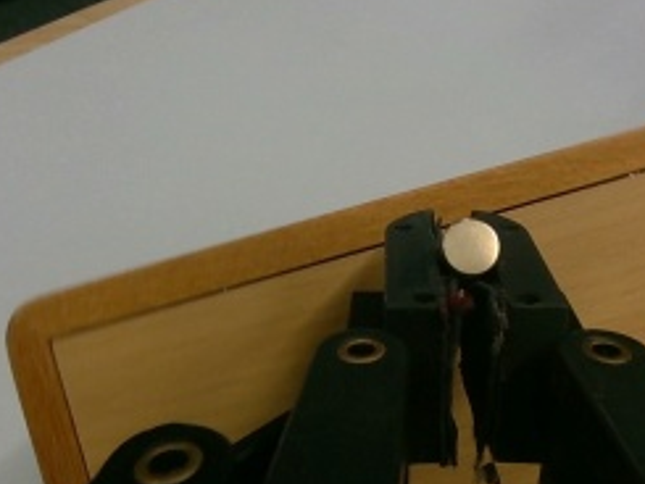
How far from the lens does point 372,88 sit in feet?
1.064

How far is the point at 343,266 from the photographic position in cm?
10.4

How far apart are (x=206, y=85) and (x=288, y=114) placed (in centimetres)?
5.3

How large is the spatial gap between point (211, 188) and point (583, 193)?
7.98 inches

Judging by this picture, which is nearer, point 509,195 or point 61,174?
point 509,195

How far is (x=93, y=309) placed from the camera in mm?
109

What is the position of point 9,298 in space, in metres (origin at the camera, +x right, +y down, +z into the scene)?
(-0.122, 0.022, 0.241)

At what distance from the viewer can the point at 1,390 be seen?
8.50 inches

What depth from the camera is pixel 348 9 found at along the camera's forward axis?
381mm

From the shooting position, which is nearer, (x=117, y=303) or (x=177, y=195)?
(x=117, y=303)

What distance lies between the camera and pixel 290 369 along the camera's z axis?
0.348 feet

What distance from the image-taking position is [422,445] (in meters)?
0.075

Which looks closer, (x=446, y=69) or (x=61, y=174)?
(x=61, y=174)

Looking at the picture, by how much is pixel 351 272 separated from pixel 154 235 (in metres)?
0.174

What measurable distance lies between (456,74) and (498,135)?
0.057 metres

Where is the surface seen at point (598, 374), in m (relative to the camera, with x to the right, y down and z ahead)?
(0.031, 0.015, 0.061)

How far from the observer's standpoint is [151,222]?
0.265 meters
